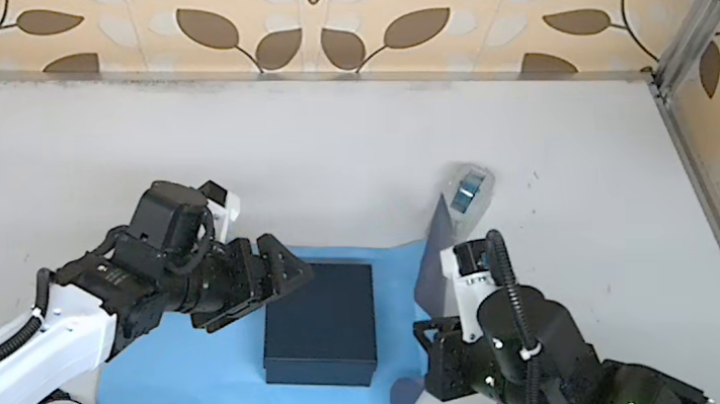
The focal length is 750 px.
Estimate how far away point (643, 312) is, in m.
0.962
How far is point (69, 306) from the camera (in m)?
0.585
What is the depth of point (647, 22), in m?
1.172
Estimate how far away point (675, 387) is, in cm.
56.0
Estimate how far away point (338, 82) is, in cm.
125.3
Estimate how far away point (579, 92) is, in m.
1.219
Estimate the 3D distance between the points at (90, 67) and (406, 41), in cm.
52.9
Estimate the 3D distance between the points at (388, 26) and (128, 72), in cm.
44.1
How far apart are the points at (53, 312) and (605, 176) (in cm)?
85.6
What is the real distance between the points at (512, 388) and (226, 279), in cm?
28.2
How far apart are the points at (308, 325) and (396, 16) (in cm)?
53.6
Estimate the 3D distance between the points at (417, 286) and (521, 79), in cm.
58.8
